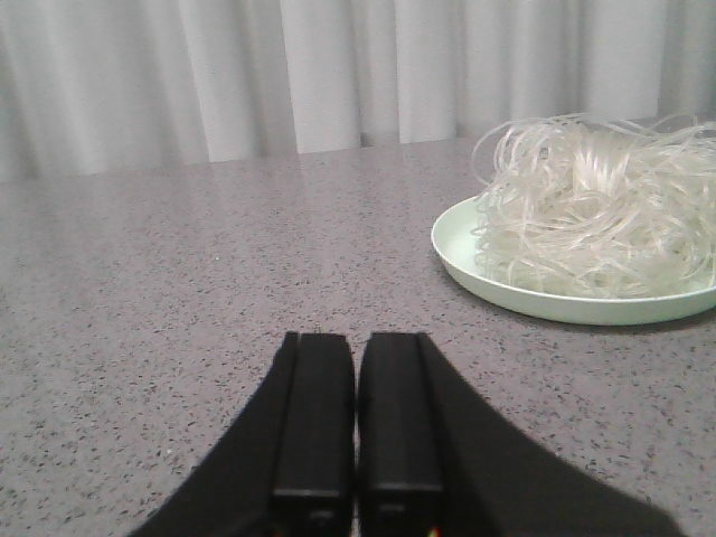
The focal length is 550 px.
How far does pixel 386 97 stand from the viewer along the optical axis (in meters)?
0.719

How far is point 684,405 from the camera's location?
22.2 cm

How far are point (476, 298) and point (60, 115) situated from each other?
617 millimetres

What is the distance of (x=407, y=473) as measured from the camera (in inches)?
3.05

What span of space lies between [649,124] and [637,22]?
0.394ft

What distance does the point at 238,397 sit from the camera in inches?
10.06

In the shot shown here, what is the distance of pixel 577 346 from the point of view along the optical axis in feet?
0.871

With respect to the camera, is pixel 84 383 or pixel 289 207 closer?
pixel 84 383

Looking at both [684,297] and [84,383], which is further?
[84,383]

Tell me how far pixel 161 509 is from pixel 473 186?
474 mm

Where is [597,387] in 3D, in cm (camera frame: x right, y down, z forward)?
(10.2, 6.2, 23.7)

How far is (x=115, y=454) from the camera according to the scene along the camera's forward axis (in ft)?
0.753

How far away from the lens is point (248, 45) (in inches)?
27.08

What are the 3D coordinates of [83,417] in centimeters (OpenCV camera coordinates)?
(-12.7, 8.0, 25.4)

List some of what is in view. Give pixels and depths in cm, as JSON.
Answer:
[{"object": "plate", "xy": [526, 292], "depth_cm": 27.7}]

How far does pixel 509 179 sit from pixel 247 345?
17.9 cm

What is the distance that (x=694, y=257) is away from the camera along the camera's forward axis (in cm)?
28.3

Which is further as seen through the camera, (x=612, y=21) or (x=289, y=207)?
(x=612, y=21)
